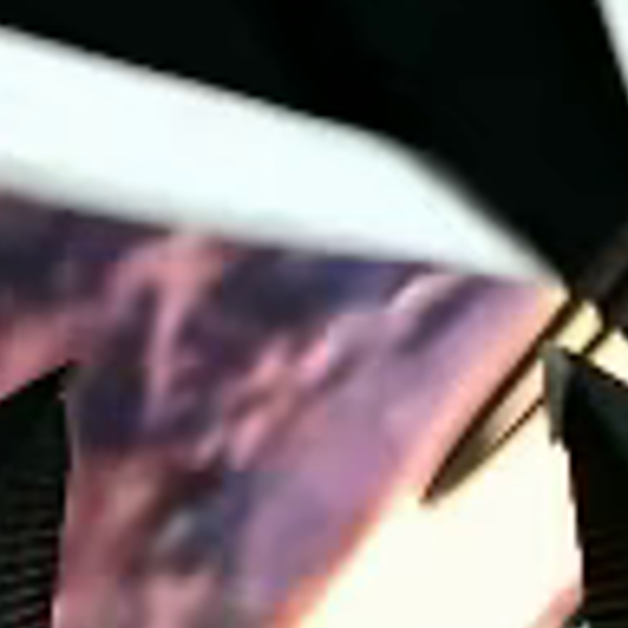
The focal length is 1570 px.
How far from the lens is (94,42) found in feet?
1.113

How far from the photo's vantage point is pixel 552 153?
357 mm

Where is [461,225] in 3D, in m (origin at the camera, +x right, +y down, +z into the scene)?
(0.034, -0.020, 0.361)

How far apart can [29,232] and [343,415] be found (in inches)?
3.25

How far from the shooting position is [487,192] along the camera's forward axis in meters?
0.360

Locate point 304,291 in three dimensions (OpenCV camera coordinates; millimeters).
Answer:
(-2, -5, 361)

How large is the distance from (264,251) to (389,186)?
0.032 metres

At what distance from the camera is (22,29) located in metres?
0.336

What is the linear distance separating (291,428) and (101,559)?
0.051m

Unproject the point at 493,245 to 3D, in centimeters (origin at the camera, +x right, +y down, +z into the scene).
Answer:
(4.1, -1.6, 36.3)

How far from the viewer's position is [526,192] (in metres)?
0.359

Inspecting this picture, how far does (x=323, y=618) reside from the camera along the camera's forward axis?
0.359m

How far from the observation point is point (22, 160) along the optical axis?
344 mm

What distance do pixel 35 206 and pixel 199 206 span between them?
36 mm

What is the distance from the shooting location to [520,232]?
362mm

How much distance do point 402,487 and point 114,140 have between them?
0.103 metres

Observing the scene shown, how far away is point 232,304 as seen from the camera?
1.174 feet

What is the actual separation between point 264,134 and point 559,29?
0.071 m
